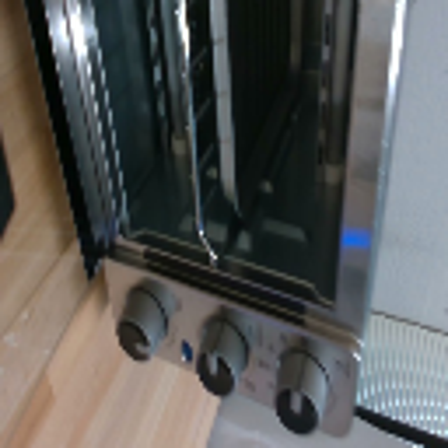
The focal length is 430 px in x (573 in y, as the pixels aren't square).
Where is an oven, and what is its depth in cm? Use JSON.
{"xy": [225, 162], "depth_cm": 29.1}
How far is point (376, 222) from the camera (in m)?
0.243
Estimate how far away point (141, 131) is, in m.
0.347
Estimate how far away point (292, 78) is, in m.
0.438
